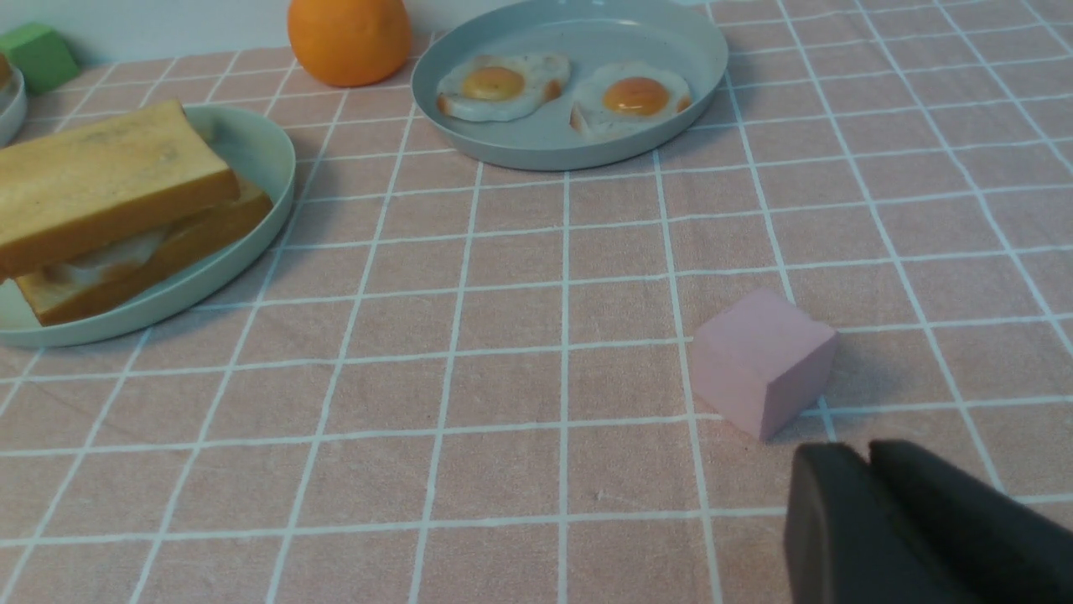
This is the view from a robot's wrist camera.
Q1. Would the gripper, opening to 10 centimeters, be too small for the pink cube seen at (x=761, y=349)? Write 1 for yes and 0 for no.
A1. 0

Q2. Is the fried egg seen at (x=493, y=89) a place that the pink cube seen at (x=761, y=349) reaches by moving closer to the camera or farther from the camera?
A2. farther

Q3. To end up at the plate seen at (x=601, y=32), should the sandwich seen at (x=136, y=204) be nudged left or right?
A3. right

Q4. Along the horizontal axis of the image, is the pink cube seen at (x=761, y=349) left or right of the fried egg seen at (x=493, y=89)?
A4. right

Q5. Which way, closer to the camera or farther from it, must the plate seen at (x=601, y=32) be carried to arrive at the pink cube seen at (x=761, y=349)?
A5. closer

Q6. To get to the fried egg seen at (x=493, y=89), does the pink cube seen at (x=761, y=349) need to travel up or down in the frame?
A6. up

